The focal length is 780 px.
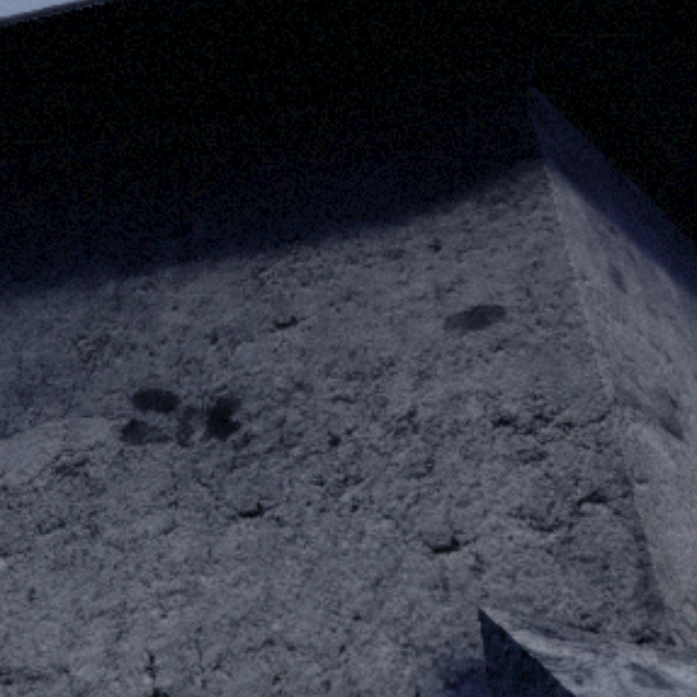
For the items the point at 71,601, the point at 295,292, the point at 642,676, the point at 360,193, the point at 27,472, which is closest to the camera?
the point at 642,676

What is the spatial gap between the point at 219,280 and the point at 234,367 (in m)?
0.41

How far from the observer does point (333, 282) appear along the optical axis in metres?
2.80

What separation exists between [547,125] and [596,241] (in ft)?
1.81

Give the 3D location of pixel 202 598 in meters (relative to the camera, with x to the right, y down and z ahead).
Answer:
(-0.42, 0.72, 2.12)

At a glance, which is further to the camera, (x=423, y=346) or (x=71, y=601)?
(x=423, y=346)

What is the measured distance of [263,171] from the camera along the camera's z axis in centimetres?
321

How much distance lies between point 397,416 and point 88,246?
1479 millimetres

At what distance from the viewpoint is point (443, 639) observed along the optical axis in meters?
1.99

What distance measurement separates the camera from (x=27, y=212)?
3257 millimetres

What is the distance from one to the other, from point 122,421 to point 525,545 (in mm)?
1339

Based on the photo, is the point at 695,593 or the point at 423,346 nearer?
the point at 695,593

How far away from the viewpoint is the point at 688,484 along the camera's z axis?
2.54m

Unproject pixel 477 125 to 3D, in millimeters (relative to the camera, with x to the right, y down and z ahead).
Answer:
(462, -817, 3204)

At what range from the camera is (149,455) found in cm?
245

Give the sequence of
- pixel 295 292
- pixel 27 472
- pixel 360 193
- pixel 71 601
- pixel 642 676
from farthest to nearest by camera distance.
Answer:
pixel 360 193 → pixel 295 292 → pixel 27 472 → pixel 71 601 → pixel 642 676

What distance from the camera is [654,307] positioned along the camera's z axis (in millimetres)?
3183

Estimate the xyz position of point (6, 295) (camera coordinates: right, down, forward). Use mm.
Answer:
(-1346, -209, 2977)

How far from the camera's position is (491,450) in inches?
91.7

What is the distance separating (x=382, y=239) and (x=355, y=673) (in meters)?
1.55

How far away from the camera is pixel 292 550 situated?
86.2 inches

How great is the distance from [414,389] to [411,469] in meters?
0.29

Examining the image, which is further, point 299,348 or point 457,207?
point 457,207
